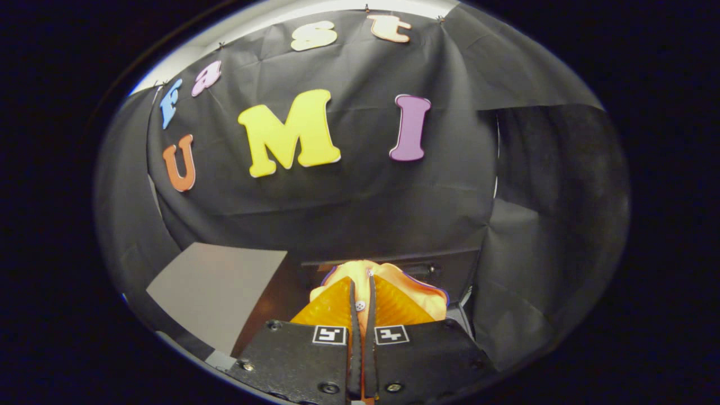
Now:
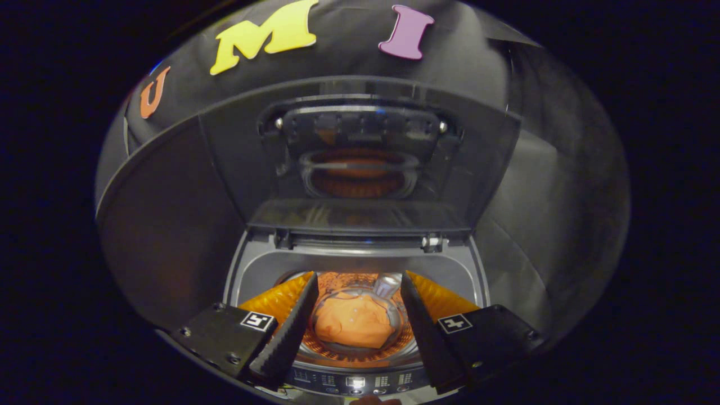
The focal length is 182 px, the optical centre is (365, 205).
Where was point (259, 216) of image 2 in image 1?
hidden
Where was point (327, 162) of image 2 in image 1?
hidden
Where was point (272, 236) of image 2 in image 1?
hidden
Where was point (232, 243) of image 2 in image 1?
hidden
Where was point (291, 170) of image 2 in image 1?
hidden
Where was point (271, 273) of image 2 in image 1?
hidden
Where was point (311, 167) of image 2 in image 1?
hidden
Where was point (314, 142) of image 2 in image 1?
hidden
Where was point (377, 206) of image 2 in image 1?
hidden
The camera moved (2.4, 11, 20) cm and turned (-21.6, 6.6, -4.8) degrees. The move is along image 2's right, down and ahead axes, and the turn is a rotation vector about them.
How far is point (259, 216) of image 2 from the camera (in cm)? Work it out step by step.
Same point in image 1: hidden, so can't triangulate
Depth ~ 25.6 cm
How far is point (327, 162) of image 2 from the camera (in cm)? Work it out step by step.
Same point in image 1: hidden, so can't triangulate
Depth ~ 19.3 cm
